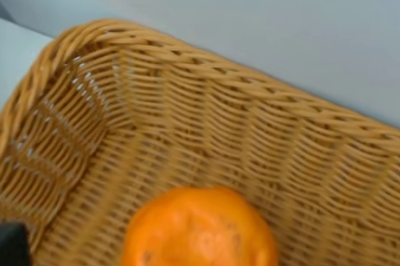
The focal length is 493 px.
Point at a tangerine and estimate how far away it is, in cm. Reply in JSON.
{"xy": [198, 251], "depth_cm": 21.2}
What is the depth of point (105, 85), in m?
0.273
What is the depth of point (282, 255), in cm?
27.6
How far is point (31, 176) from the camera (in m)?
0.250
